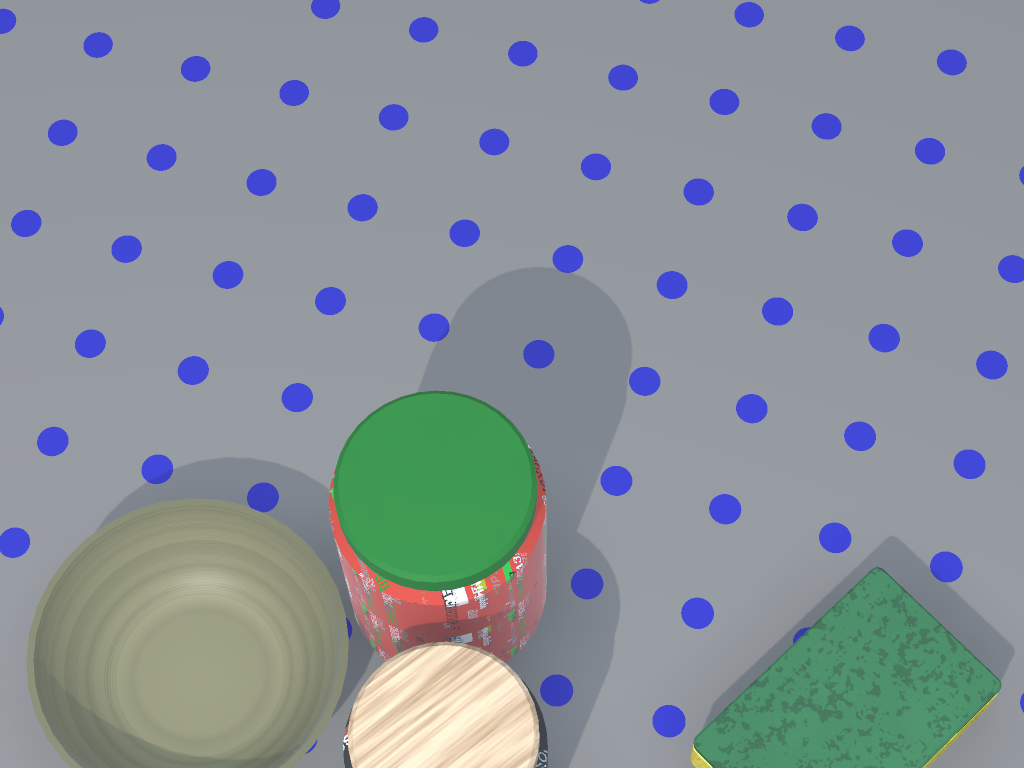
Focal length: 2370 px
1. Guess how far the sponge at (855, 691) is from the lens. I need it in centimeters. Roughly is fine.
98 cm
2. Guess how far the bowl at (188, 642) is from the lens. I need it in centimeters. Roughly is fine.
102 cm
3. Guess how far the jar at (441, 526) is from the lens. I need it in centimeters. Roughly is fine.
90 cm
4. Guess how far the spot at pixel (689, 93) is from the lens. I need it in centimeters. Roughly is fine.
112 cm
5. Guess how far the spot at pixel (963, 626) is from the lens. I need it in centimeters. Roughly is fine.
102 cm
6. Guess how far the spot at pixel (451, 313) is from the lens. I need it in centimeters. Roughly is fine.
108 cm
